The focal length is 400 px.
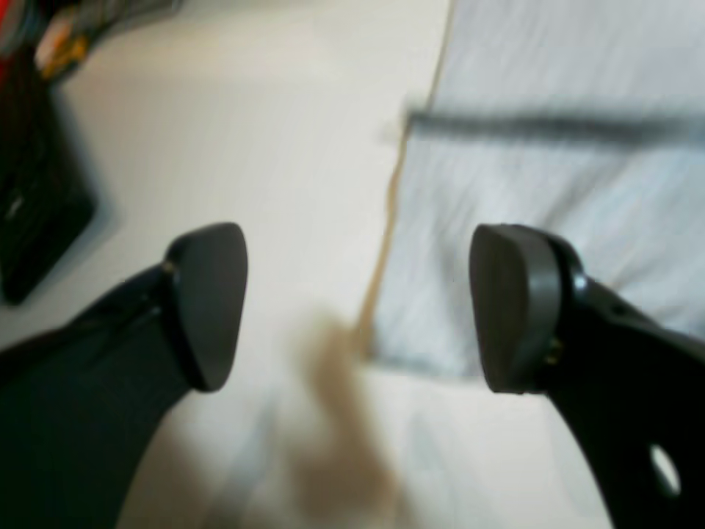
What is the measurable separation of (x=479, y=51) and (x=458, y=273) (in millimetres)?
138

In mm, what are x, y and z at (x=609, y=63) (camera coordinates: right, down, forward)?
(131, -103, 198)

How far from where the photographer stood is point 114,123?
0.418 m

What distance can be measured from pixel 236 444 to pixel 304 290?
0.089 m

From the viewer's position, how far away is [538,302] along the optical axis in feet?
0.239

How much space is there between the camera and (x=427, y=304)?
0.196 m

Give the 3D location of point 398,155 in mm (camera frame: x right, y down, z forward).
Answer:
(27, -64, 235)

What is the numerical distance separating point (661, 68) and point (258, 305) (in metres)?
0.244

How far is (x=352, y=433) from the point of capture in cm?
18.9

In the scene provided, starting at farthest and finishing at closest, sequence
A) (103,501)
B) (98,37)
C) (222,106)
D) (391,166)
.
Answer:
(98,37) > (222,106) > (391,166) > (103,501)

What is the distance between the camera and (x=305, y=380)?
0.210 meters

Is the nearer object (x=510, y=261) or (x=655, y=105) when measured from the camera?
(x=510, y=261)

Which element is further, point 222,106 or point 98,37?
point 98,37

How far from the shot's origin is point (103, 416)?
66mm

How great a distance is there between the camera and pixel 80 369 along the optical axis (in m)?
0.062

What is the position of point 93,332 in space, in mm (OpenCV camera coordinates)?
(-42, 11, 66)

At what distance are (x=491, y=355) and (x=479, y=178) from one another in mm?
138

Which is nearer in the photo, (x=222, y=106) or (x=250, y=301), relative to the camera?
(x=250, y=301)

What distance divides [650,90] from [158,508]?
0.332 m

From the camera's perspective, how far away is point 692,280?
154mm

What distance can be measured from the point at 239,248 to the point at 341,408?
0.118m

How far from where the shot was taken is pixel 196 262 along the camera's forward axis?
0.086 m

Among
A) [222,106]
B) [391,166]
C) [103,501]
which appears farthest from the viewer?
[222,106]
